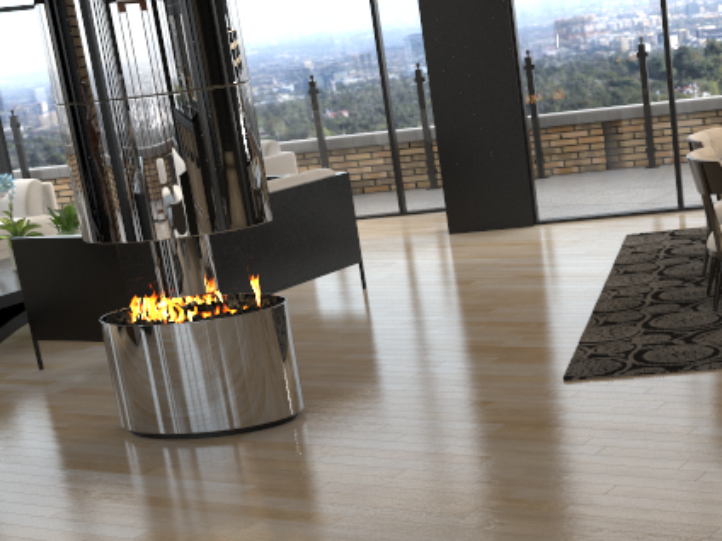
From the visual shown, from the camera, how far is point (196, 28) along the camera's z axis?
6409mm

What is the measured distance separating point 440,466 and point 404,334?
8.20ft

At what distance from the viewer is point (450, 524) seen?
5.12m

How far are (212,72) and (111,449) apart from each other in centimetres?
171

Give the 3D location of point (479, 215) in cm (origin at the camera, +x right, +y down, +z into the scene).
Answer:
(89, -41, 1140)

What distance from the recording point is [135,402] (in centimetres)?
682

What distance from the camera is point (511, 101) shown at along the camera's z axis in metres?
11.2

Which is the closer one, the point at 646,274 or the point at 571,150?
the point at 646,274

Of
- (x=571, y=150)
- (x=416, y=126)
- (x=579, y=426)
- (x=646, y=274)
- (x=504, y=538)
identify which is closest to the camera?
(x=504, y=538)

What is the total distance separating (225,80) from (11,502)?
1.95 metres

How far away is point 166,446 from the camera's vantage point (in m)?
6.68

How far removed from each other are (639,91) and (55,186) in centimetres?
502

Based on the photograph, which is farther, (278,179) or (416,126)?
(416,126)

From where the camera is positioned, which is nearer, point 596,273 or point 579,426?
point 579,426

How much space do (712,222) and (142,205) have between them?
2.88m

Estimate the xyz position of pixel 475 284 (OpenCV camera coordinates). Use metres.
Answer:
(0.71, 0.09, 9.36)

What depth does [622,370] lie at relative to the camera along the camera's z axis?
6780 mm

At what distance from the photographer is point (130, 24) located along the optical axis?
639 cm

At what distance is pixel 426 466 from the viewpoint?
582 cm

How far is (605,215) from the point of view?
36.8ft

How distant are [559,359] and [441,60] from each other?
4511 mm

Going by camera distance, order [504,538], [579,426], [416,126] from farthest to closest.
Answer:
1. [416,126]
2. [579,426]
3. [504,538]

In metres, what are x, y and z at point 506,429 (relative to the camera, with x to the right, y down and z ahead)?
(0.60, 0.65, 6.16)
